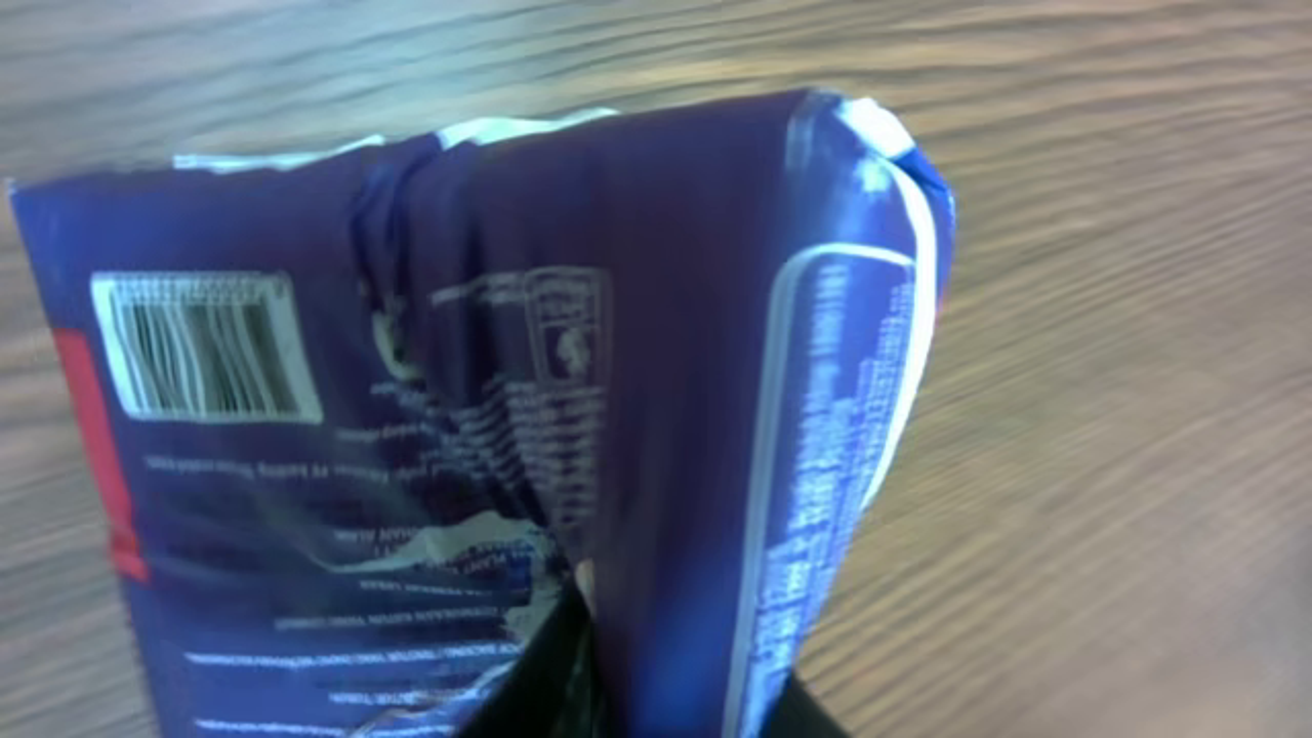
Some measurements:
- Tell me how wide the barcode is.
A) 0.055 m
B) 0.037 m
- B)
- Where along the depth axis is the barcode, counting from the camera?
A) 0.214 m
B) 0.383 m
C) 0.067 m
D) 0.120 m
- D)
